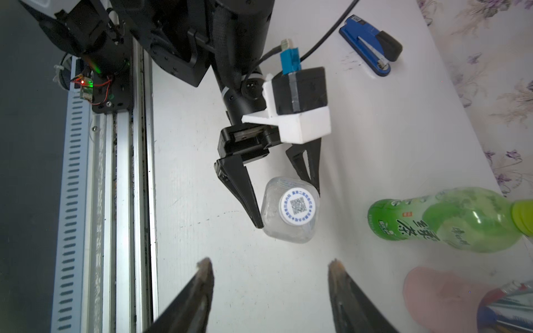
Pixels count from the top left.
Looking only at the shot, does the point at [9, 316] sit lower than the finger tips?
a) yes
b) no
a
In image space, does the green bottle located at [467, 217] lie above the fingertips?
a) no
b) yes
b
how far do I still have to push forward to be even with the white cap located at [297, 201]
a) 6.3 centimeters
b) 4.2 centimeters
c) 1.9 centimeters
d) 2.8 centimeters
a
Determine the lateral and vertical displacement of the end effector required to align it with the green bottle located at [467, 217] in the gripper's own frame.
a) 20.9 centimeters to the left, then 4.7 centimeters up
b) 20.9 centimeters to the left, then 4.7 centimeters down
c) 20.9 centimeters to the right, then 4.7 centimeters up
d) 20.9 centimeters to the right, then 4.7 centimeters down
d
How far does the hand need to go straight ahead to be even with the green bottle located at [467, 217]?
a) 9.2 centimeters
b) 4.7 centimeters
a
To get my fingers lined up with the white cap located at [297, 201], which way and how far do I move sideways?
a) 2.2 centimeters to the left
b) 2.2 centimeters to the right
b
